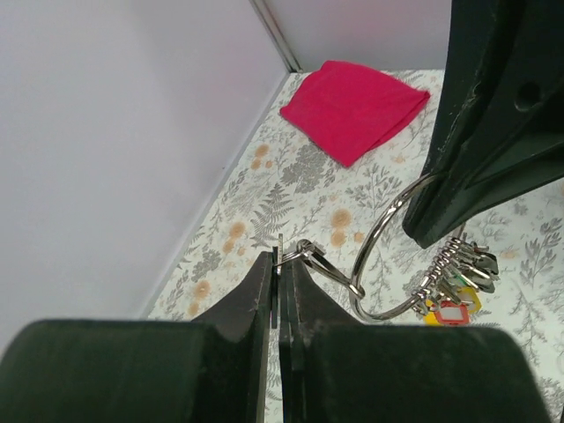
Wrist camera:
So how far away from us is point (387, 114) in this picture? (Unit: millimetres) 693mm
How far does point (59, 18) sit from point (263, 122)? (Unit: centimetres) 47.1cm
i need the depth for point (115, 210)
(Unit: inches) 26.8in
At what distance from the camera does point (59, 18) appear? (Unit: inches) 21.3in
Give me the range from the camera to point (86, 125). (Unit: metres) 0.607m
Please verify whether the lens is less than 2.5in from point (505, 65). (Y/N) N
